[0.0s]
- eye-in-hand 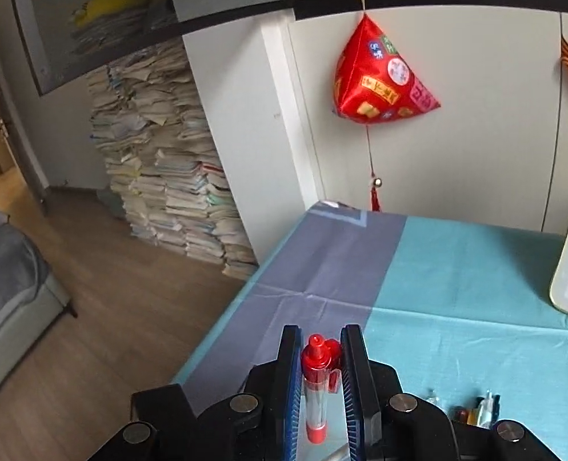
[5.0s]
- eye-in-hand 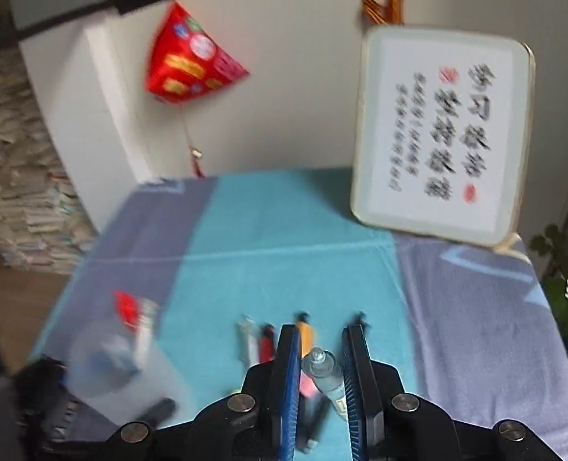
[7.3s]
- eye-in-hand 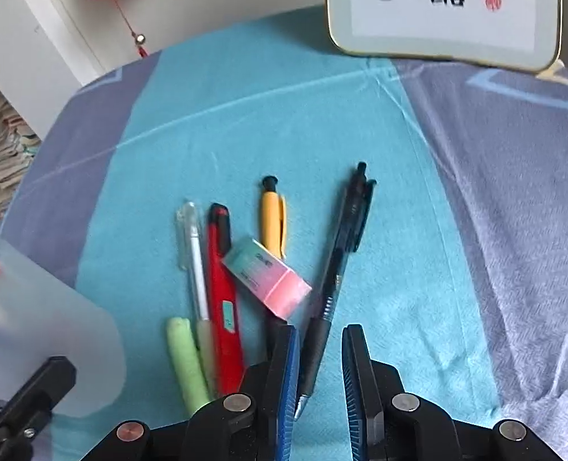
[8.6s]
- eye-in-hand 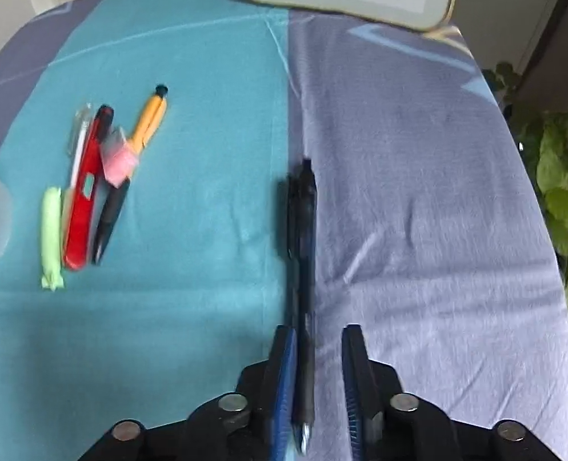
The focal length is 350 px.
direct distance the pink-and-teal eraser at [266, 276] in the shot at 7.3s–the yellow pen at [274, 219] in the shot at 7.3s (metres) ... 0.043
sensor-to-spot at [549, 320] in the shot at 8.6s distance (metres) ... 0.139
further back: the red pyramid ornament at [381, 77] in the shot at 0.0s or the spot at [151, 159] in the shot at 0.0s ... spot at [151, 159] in the shot at 0.0s
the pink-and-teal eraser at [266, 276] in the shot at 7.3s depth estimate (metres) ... 0.159
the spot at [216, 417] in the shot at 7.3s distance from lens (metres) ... 0.073
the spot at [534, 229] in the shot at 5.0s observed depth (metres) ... 0.763
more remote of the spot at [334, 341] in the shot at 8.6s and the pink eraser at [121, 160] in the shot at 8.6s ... pink eraser at [121, 160] in the shot at 8.6s
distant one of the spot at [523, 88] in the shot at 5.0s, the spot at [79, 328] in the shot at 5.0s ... spot at [79, 328] in the shot at 5.0s
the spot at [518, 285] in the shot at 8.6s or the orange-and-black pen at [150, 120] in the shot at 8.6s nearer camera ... spot at [518, 285] in the shot at 8.6s
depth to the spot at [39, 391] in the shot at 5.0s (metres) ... 0.202
